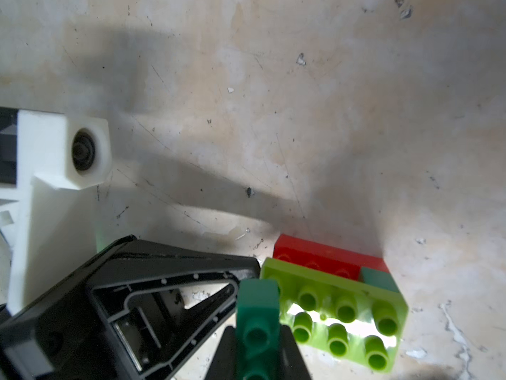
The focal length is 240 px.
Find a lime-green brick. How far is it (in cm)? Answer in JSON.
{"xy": [345, 316], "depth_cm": 10.4}
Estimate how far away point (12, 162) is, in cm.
10.6
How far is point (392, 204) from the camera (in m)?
0.138
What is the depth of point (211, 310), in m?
0.138
